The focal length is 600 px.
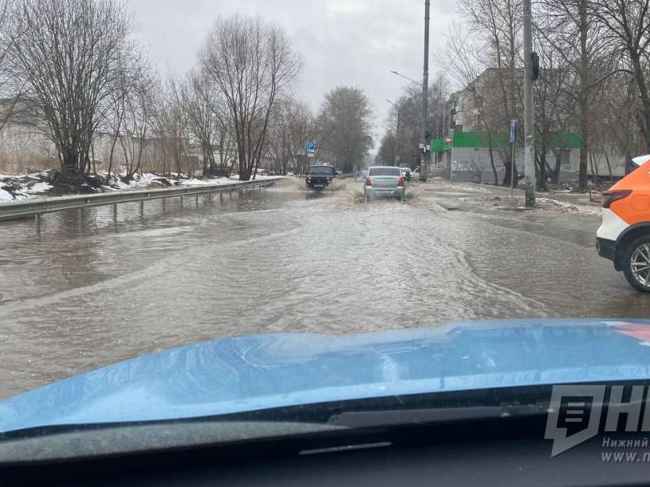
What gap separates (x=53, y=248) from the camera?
436 inches

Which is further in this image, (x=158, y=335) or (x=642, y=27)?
(x=642, y=27)

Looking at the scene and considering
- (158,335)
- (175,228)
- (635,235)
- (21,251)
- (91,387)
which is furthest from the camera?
(175,228)

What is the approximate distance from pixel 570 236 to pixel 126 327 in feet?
33.9

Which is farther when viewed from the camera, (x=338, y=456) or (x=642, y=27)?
(x=642, y=27)

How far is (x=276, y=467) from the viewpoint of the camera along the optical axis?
1.81m

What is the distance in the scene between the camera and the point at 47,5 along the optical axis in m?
22.4

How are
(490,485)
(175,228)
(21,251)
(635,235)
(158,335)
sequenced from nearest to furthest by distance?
(490,485), (158,335), (635,235), (21,251), (175,228)

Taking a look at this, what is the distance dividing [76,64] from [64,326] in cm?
2051

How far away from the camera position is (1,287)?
25.2 feet

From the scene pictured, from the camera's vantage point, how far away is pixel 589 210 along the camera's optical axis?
1939 cm

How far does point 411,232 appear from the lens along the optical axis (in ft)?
44.6

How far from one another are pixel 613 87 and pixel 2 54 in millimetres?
21635

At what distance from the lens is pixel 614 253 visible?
271 inches

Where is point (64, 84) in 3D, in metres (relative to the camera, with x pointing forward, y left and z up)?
(23.52, 10.07, 6.14)

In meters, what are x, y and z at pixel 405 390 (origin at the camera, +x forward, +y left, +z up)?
(1.95, -0.27, -0.49)

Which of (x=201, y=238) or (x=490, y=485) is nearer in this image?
(x=490, y=485)

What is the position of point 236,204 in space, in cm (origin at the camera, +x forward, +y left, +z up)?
(2362, 347, 154)

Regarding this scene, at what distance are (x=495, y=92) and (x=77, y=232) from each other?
96.9ft

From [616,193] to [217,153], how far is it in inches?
2194

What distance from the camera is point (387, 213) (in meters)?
18.7

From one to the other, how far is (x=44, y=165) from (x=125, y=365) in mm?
33053

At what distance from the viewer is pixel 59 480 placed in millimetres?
1790
